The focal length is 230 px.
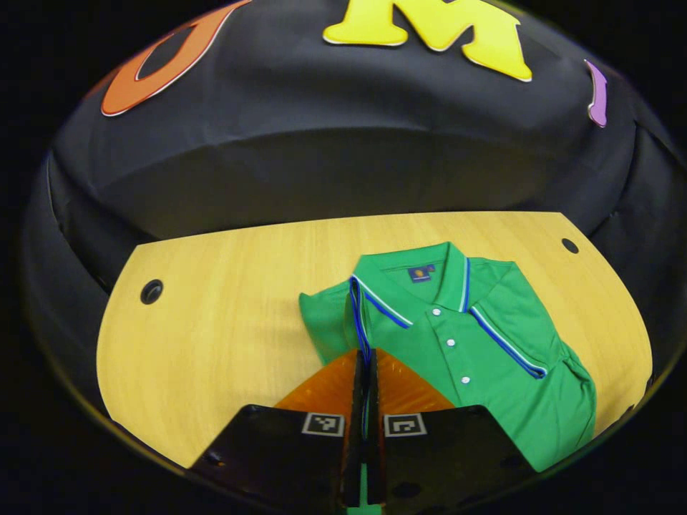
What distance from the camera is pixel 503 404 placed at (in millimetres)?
137

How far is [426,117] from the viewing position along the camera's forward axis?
0.825 feet

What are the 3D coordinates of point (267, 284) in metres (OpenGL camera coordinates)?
(-0.098, -0.038, -0.280)

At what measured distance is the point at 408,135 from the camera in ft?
0.903

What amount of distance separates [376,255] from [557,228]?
1.536 feet

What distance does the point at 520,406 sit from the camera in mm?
128

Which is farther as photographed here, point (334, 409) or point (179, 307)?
point (179, 307)

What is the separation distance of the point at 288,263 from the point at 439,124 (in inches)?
12.34

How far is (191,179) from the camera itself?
0.288m

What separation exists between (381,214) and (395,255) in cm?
12.5

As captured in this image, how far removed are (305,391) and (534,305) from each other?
0.978 feet

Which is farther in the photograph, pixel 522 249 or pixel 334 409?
pixel 522 249

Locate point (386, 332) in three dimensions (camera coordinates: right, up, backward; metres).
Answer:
(0.042, -0.087, -0.220)

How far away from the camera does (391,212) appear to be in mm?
388

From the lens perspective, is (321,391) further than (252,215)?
No

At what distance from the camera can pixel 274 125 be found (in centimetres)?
25.2

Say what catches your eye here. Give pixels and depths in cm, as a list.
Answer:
- collar [417, 275]: 27.3 cm

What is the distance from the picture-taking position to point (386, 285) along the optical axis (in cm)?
25.9
